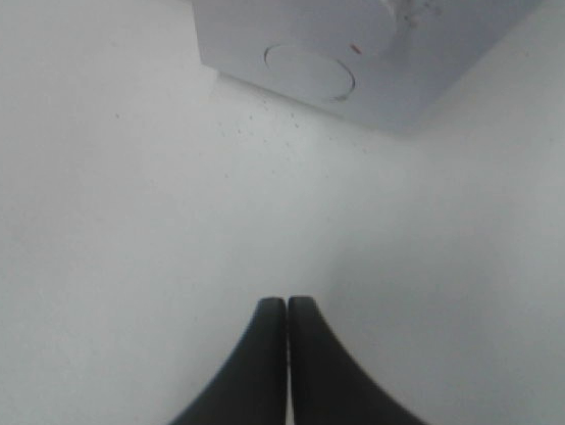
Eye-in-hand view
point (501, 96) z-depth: 24.1 centimetres
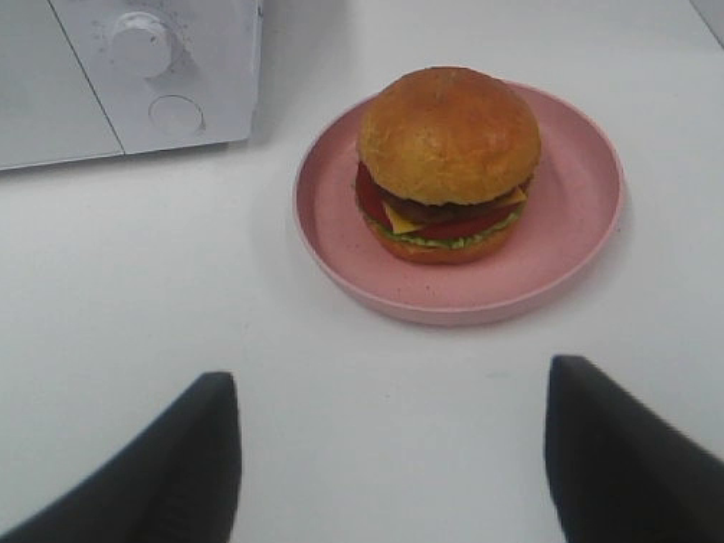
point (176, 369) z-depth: 42.6 centimetres
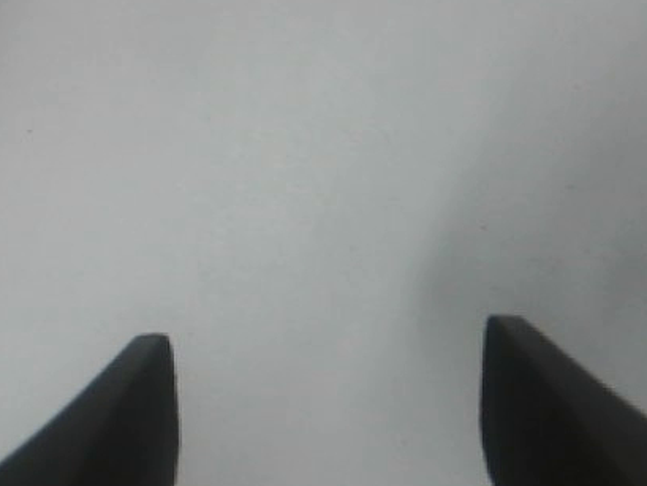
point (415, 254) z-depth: 22.3 centimetres
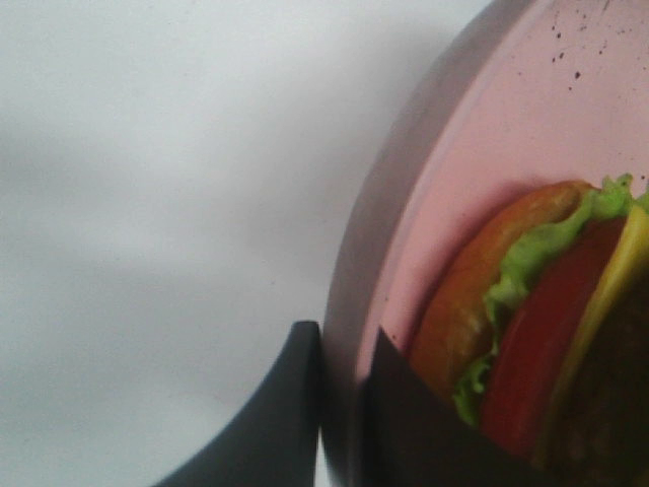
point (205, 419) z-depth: 23.8 centimetres
